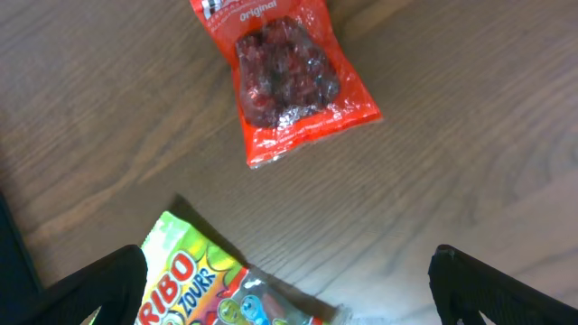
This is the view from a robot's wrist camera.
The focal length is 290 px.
Along its own axes, the gripper should go toward the gummy bag located at column 303, row 97 by 1 centimeter right and 2 centimeters up.
To be level with the gummy bag located at column 303, row 97, the gripper must still advance 15 centimeters.
